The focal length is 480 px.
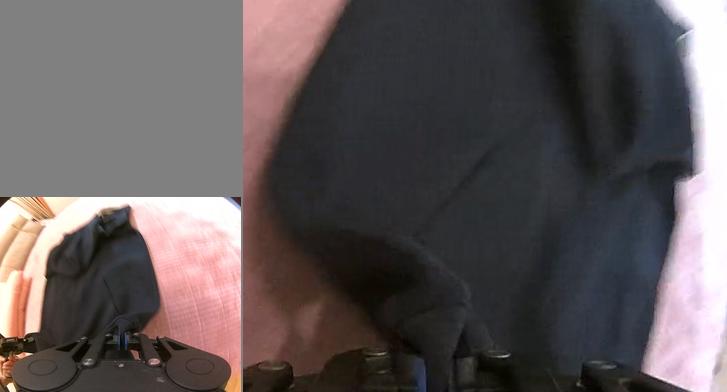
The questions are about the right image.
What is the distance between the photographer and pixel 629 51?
0.416 meters

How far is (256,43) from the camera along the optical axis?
0.217 m

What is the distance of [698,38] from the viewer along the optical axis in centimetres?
95.1

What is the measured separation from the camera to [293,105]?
9.15 inches

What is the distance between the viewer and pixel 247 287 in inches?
8.24

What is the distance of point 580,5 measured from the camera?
368 millimetres

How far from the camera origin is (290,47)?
232 mm

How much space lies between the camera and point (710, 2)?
113.0 centimetres

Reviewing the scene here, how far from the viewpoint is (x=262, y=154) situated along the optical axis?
21.9 centimetres
